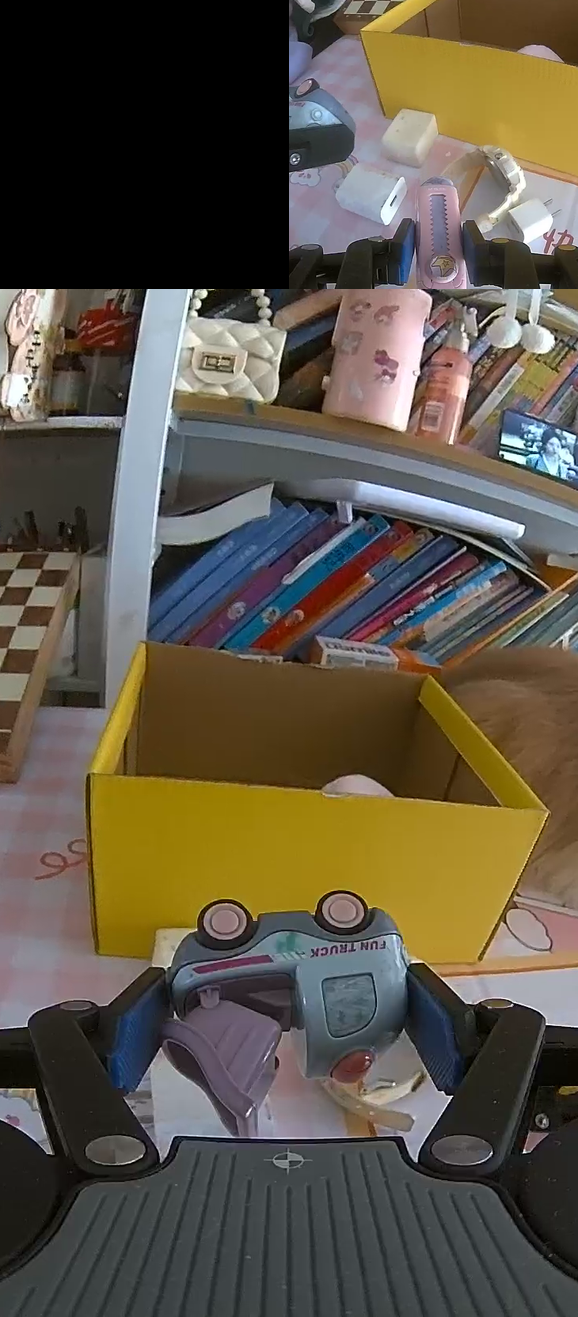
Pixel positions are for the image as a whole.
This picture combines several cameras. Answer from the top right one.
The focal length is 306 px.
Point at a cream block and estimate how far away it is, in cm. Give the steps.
Location: (410, 138)
Edges: (396, 162), (423, 112)
Size in pixels = sqrt((423 - 396)^2 + (162 - 112)^2) = 57 px
Physical size: about 5.9 cm
Distance = focal length * physical size / size in pixels = 306 * 5.9 / 57 = 31.7 cm
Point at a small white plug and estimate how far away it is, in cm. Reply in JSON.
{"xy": [530, 220], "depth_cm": 22.6}
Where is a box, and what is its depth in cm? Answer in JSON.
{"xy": [487, 95], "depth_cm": 25.7}
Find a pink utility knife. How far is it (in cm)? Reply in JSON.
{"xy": [441, 242], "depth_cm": 12.7}
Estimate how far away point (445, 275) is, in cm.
11.7
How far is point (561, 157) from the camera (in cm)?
26.6
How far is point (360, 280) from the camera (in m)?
0.070
